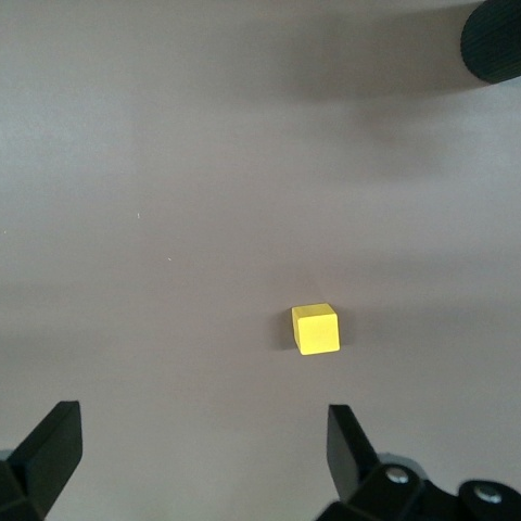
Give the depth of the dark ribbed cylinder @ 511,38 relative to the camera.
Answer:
Around 16.0 in.
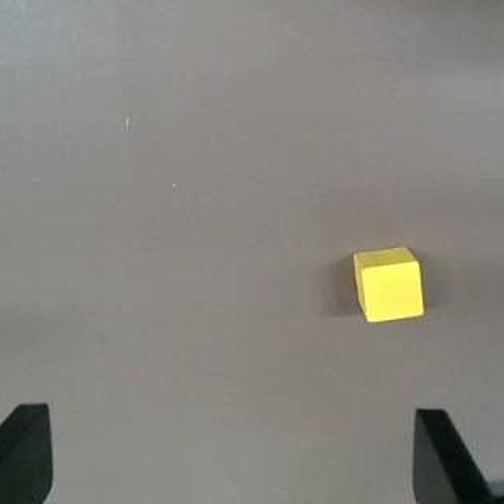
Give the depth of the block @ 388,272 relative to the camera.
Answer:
Around 20.6 in.
